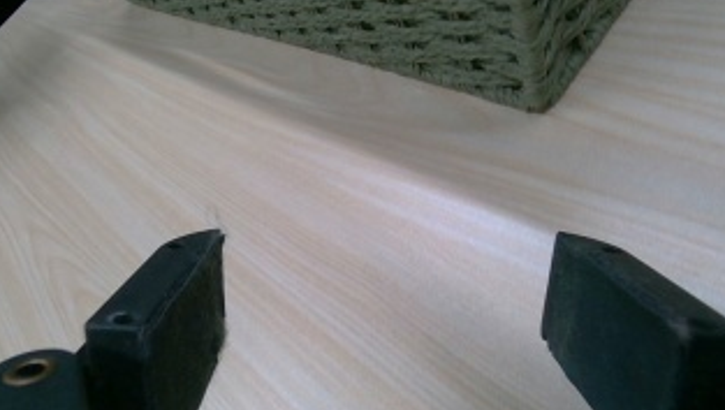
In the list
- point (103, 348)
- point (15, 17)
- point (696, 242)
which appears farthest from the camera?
point (15, 17)

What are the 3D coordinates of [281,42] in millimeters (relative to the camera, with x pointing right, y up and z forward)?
(-48, 95, 297)

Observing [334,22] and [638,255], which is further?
[334,22]

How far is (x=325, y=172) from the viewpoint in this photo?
0.750 ft

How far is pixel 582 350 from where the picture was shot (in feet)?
0.300

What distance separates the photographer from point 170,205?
0.263m

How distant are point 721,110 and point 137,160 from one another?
0.928 ft

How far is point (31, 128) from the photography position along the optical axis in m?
0.384

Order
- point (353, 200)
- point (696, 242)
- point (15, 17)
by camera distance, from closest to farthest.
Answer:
point (696, 242) < point (353, 200) < point (15, 17)

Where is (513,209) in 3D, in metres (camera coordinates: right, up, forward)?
(0.053, -0.002, 0.182)

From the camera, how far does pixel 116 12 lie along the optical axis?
1.404 ft

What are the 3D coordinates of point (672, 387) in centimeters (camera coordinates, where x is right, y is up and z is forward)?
(4.2, -2.5, 6.9)

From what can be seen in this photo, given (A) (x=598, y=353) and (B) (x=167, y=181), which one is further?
(B) (x=167, y=181)

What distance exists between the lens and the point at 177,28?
0.363 metres

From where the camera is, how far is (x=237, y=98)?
0.287 meters

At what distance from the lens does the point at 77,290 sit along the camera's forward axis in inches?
10.17

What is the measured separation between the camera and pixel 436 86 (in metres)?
0.227

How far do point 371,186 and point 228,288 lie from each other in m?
0.077

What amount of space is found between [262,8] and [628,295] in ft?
0.818

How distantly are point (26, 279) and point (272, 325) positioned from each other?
0.183 meters

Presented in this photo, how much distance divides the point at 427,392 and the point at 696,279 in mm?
85

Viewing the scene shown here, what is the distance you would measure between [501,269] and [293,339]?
0.081 meters
